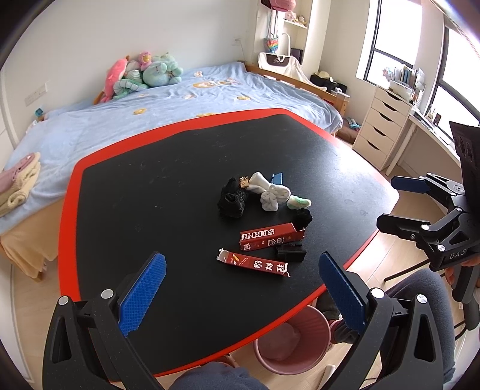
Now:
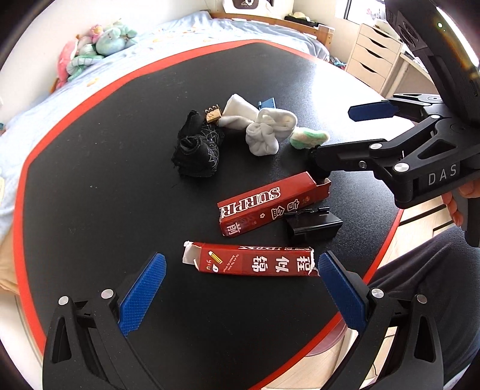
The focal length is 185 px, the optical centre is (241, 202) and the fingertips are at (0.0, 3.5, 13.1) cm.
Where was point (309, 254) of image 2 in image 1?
[284, 264]
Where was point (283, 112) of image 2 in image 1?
[283, 187]
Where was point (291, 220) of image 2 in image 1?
[278, 248]
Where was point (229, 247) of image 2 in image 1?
[243, 254]
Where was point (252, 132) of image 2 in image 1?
[264, 197]
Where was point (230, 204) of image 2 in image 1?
[247, 233]
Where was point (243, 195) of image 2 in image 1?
[255, 230]
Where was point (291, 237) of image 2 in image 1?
[276, 255]
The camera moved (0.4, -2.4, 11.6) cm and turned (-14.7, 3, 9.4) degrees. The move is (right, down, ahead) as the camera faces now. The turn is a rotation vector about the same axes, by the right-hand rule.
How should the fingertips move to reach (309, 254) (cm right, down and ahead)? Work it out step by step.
Same point in image 1: (284, 264)
Lens distortion: small
Corrected for the turn = (284, 264) rotated by (14.7, -3, -9.4) degrees = (277, 208)
Shift in y = 208 - 254 = -46 px
Pixels from centre = 208 - 202 = 6 px
Depth = (focal length * move down - pixels from centre * move ahead) / shift = (185 * (-2.4) - 6 * 11.6) / (-46) = (-444 - 69.6) / (-46) = -513.6 / (-46) = 11.2 cm
Right of the camera ≈ 4.4 cm
Down from the camera ≈ 3.4 cm
Offset = (right, down, depth) - fingertips = (4.4, 3.4, 11.2) - (0.0, 3.5, 13.1) = (4.4, -0.1, -1.9) cm
Is that point where the fingertips would close? maybe
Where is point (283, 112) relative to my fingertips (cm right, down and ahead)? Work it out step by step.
Same point in image 1: (283, 187)
Lens distortion: too large to triangulate
Depth by eye ≈ 12.8 cm
Right of the camera ≈ 3.2 cm
Down from the camera ≈ -7.0 cm
Offset = (right, down, depth) - fingertips = (3.2, -7.0, 12.8) - (0.0, 3.5, 13.1) = (3.2, -10.5, -0.3) cm
Is that point where the fingertips would close? no
